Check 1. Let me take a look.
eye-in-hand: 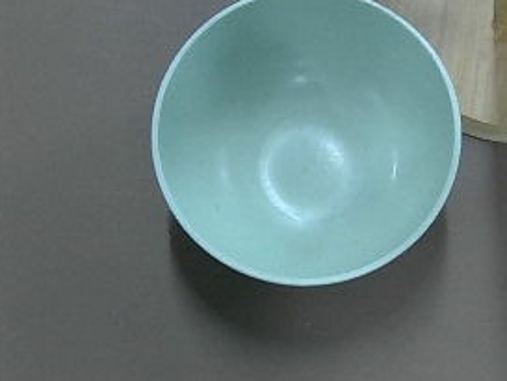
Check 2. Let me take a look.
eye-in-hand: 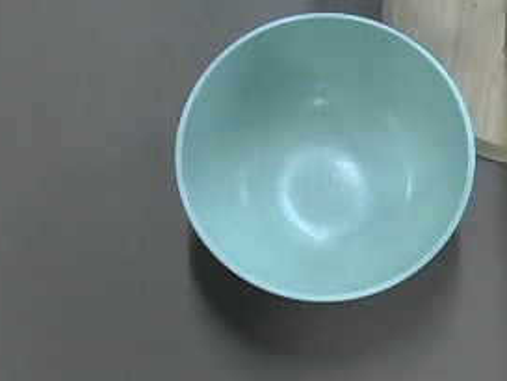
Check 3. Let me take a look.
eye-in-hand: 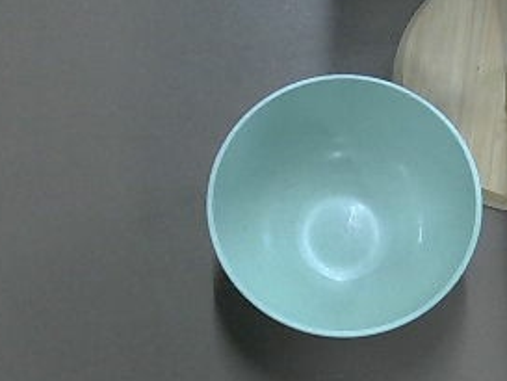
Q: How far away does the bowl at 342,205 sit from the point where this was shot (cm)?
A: It's about 46.7 cm away.
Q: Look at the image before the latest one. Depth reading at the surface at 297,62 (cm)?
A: Estimated at 42.1 cm.
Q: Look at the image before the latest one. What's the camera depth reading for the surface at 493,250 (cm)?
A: 42.4 cm or so.
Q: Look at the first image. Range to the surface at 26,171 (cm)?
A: 45.0 cm, roughly.
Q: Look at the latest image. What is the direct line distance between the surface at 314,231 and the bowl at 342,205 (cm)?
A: It comes to 2.1 cm.
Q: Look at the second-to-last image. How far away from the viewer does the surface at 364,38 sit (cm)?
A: Looks like 40.7 cm.
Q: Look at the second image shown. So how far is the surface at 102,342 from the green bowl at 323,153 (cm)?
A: About 14.6 cm apart.
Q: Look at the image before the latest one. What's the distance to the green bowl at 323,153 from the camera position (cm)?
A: Roughly 43.7 cm from the viewpoint.
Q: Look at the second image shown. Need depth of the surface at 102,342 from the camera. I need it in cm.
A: Looks like 43.7 cm.
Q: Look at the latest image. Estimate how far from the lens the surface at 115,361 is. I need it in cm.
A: The camera is 46.4 cm from the surface at 115,361.
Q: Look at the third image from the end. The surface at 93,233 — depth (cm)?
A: About 43.9 cm.
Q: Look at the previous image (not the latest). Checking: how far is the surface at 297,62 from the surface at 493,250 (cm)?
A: Approximately 13.4 cm.
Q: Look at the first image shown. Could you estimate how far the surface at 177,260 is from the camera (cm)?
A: The depth is 43.0 cm.
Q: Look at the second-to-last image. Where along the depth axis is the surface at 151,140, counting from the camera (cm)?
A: Roughly 46.1 cm.
